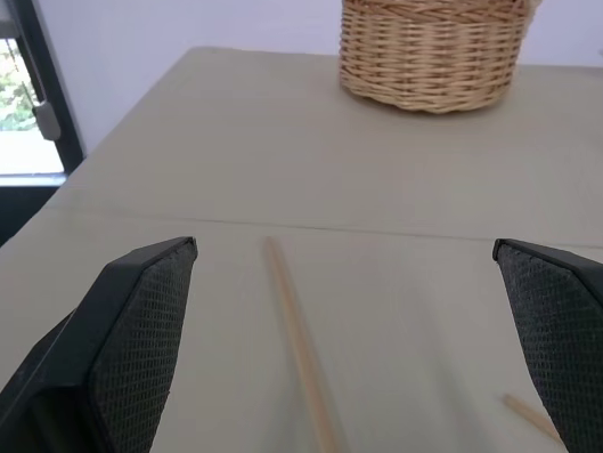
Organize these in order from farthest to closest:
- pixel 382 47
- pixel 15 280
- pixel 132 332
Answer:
1. pixel 382 47
2. pixel 15 280
3. pixel 132 332

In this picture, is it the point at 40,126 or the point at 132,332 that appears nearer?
the point at 132,332

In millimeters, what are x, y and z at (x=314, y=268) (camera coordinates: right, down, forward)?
(8, 25, 275)

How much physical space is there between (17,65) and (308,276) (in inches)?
36.93

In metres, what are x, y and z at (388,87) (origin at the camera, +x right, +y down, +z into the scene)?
(0.089, -0.143, 0.463)

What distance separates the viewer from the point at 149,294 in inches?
2.97

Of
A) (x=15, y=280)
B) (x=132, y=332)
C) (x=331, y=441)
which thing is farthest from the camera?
(x=15, y=280)

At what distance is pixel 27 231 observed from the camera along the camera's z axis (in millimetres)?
302

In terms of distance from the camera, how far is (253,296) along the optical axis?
255mm

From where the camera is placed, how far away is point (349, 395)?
20.5cm

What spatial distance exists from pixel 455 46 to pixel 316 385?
0.359 m

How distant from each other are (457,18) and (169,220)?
323 millimetres

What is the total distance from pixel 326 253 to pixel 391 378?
96mm

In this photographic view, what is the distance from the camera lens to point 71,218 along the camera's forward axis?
0.313 meters

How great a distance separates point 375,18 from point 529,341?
423 mm

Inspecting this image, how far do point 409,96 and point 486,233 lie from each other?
7.92 inches

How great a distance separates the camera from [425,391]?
207mm

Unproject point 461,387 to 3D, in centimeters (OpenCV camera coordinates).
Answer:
(7.4, 7.4, 20.9)

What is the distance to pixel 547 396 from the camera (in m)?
0.082

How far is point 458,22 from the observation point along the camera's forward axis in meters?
0.420

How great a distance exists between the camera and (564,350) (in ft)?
0.251

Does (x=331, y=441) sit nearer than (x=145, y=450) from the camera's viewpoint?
No
